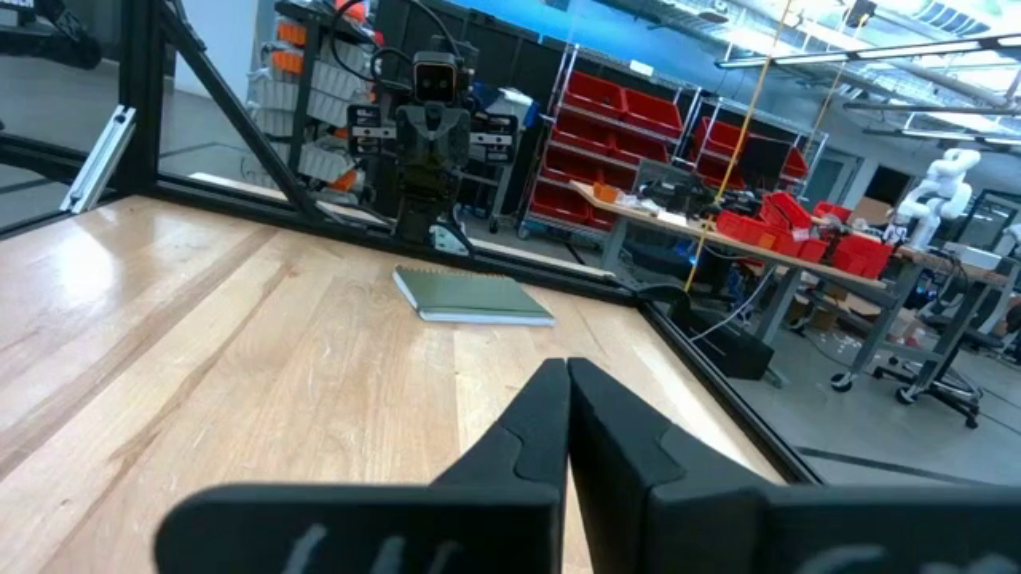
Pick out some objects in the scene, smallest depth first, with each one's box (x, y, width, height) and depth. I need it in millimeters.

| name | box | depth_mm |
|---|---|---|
| wooden workbench | [0, 198, 779, 374] | 368 |
| green spiral notebook | [394, 266, 161, 59] | 599 |
| wooden workbench | [571, 182, 314, 107] | 2511 |
| red plastic bin | [716, 210, 66, 39] | 2690 |
| red plastic bin | [759, 191, 53, 39] | 2736 |
| black monitor | [737, 136, 56, 55] | 4022 |
| red plastic bin | [563, 72, 62, 48] | 4241 |
| red plastic bin | [552, 112, 61, 43] | 4307 |
| red plastic bin | [624, 89, 59, 50] | 4339 |
| red plastic bin | [542, 148, 59, 37] | 4374 |
| red plastic bin | [611, 132, 59, 32] | 4386 |
| red plastic bin | [600, 166, 37, 27] | 4426 |
| red plastic bin | [531, 182, 59, 43] | 4460 |
| red plastic bin | [589, 207, 28, 24] | 4495 |
| red plastic bin | [782, 148, 27, 34] | 4575 |
| red plastic bin | [692, 118, 48, 40] | 4648 |
| red plastic bin | [694, 158, 53, 32] | 4664 |
| metal storage rack | [673, 97, 157, 99] | 5058 |

